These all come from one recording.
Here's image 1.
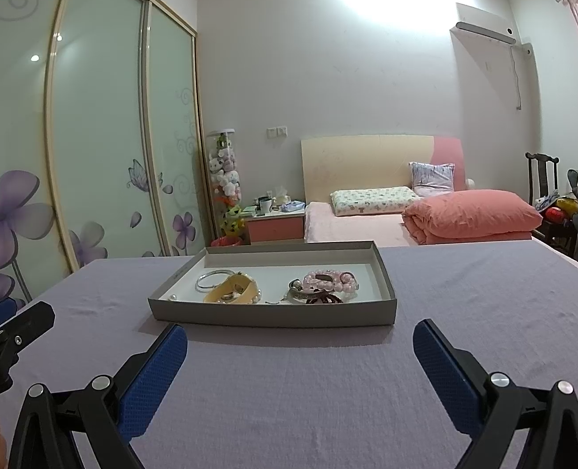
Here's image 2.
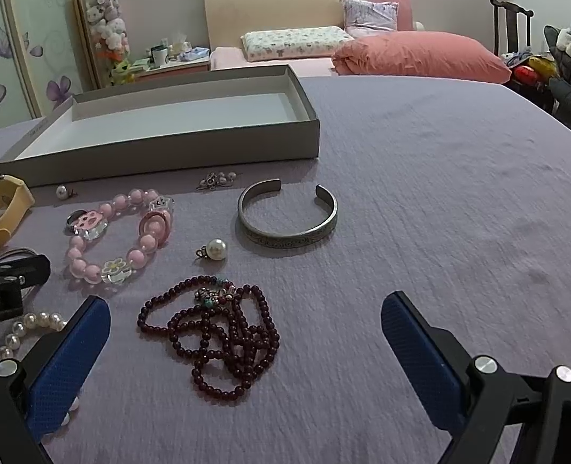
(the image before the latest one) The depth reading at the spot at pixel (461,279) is 35.5 centimeters.
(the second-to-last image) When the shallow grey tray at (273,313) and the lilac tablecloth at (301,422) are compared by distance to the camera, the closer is the lilac tablecloth.
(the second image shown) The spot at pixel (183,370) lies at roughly 13.7 centimeters from the camera.
